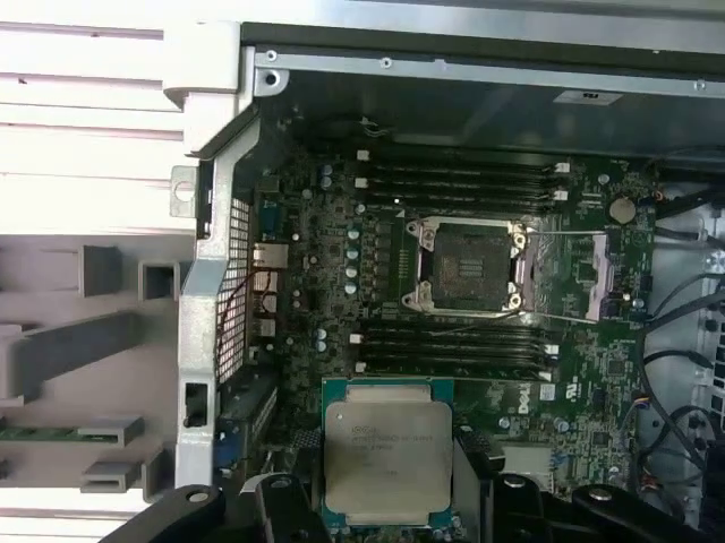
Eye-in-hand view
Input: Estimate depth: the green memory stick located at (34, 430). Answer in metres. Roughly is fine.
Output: 0.36
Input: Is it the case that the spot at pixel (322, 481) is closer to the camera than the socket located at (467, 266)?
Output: yes
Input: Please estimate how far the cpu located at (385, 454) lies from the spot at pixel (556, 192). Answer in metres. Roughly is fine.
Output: 0.26
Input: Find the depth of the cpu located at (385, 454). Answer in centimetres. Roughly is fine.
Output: 15
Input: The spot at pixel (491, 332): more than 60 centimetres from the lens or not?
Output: no
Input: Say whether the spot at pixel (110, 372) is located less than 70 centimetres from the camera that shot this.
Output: yes
